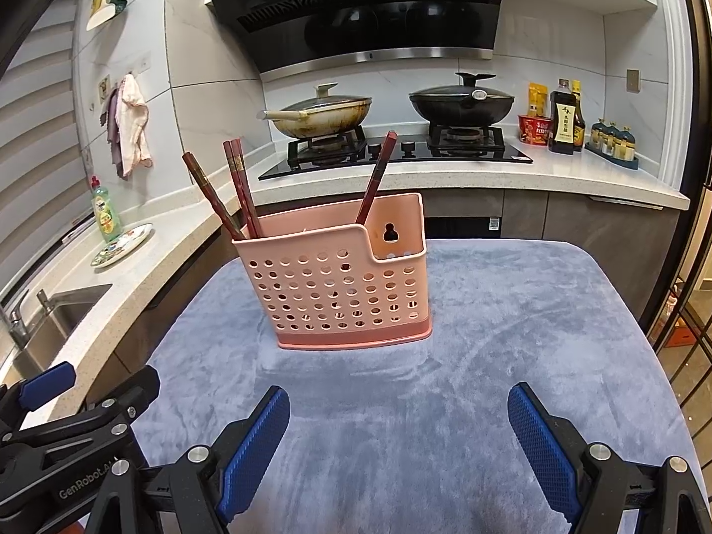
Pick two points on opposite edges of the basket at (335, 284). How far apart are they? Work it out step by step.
True size ≈ 15.8 cm
Opposite edges: (325, 205), (345, 348)
Size in pixels = sqrt((345 - 325)^2 + (348 - 205)^2) = 144 px
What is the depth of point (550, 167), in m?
0.692
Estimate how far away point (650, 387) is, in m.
0.247
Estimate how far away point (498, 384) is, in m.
0.285
